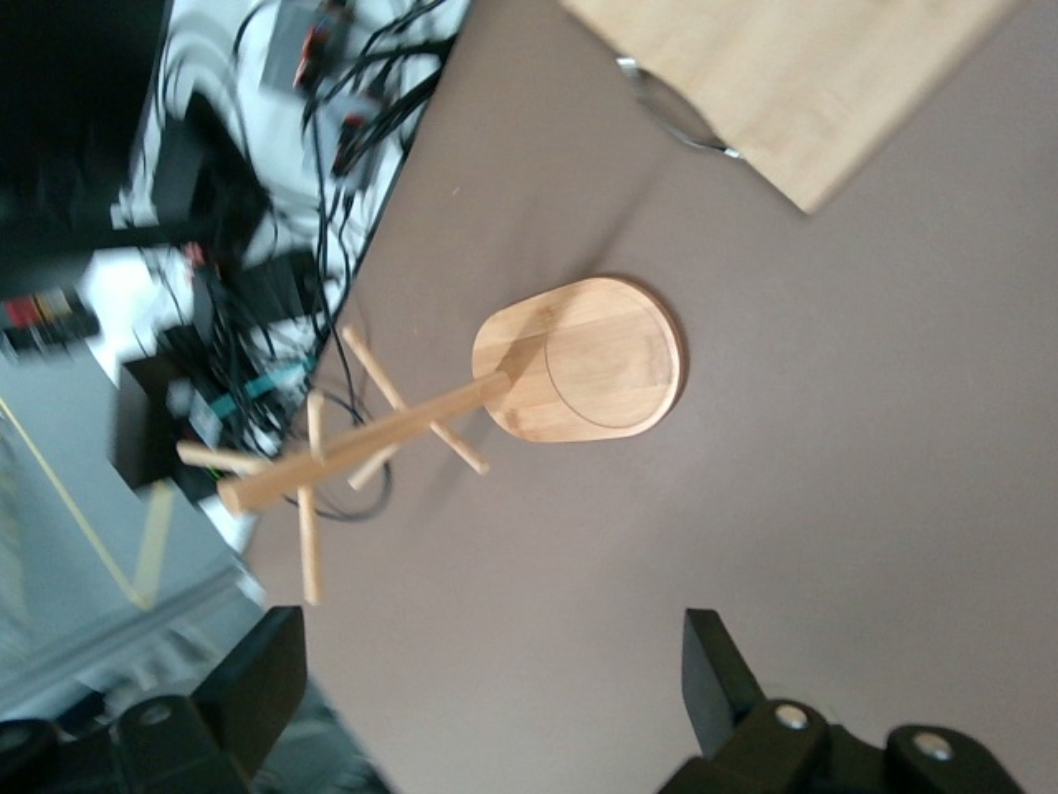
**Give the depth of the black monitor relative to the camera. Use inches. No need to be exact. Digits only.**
24

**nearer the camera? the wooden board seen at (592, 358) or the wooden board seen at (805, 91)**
wooden board seen at (805, 91)

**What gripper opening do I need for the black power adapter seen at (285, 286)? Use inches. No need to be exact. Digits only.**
3

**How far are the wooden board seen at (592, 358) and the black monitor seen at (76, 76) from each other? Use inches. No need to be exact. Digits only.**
22

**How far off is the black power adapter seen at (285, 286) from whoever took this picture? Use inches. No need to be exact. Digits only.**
30

